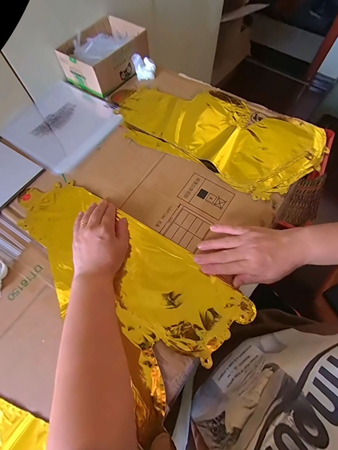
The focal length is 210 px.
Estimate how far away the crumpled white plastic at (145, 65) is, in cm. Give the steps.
Opposite edges: (139, 54), (139, 80)
Real size ≈ 6.4 cm
Apparent size = 80 - 54 = 26 px
Distance from the camera = focal length · real size / apparent size = 210 · 6.4 / 26 = 51.7 cm
